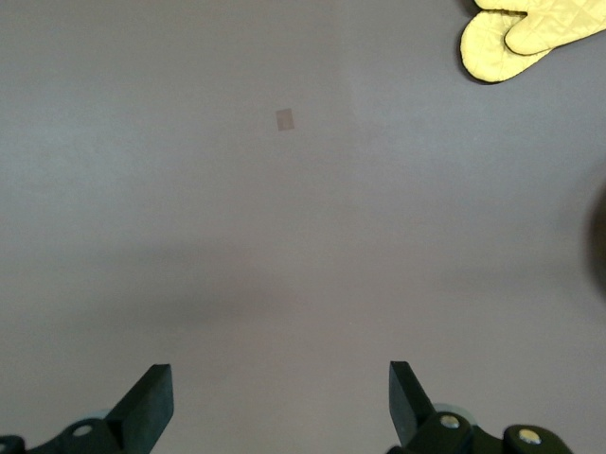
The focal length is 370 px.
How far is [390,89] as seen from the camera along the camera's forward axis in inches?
21.03

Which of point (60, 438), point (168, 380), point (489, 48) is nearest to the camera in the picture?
point (60, 438)

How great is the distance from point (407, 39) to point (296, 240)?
0.335 metres

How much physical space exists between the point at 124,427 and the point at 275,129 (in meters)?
0.479

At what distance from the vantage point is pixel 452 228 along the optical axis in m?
0.564

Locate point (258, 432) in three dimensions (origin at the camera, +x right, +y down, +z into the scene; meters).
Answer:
(-0.081, 0.341, 0.616)

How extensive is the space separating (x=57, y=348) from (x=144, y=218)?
0.876 ft

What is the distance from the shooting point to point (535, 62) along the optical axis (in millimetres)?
526

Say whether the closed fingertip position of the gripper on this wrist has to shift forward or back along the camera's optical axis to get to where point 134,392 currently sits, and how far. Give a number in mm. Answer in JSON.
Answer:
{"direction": "back", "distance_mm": 39}

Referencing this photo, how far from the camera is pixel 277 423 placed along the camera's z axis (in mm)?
613

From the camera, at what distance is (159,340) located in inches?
23.33

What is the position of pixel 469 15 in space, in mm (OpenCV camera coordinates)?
(233, -308, 519)

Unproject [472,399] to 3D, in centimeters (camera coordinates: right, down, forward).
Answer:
(27.6, 28.1, 60.5)

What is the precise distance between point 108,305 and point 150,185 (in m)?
0.206

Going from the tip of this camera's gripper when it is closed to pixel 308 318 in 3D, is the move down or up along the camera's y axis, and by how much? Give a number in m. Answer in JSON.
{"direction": "down", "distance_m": 0.077}

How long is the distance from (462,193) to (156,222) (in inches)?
18.51

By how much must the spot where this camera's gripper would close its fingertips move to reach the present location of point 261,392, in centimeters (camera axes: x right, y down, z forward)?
(-6.3, 20.6, 44.1)

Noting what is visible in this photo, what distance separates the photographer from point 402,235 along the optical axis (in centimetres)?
56.5

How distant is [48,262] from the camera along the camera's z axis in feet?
1.883

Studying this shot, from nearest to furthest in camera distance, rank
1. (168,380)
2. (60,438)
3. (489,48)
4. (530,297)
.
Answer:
(60,438) < (168,380) < (489,48) < (530,297)

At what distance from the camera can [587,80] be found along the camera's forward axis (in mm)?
531

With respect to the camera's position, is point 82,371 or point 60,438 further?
point 82,371

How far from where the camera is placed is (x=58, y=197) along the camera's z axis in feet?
1.833

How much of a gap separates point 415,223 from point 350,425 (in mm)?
354

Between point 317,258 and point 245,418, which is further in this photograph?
point 245,418

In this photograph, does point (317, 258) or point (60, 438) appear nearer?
point (60, 438)

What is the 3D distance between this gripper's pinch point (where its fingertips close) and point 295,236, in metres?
0.405
